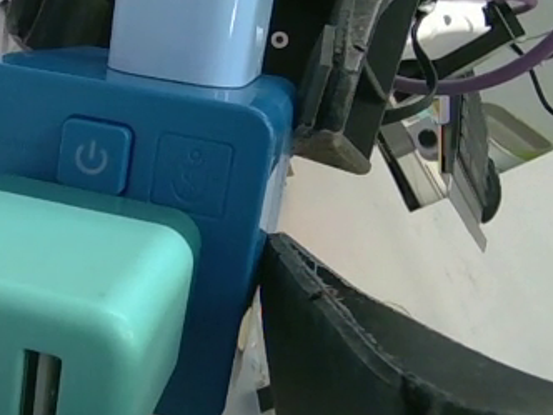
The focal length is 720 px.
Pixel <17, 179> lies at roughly 116 millimetres from the camera.
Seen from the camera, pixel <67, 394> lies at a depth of 84 millimetres.
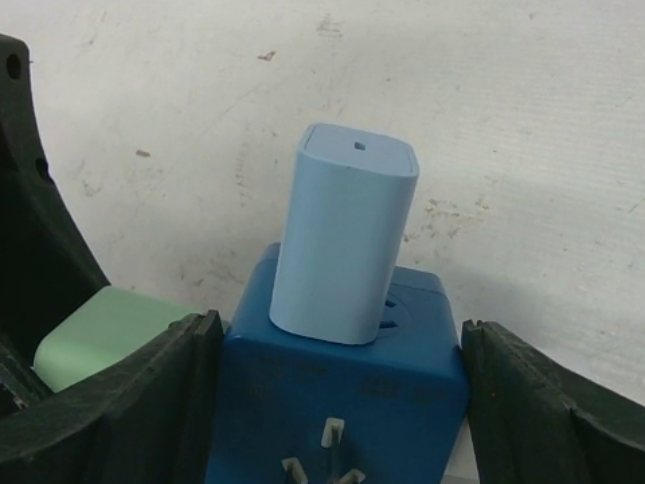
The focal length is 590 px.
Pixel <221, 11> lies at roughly 364 millimetres from the camera.
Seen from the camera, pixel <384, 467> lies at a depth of 138 millimetres.
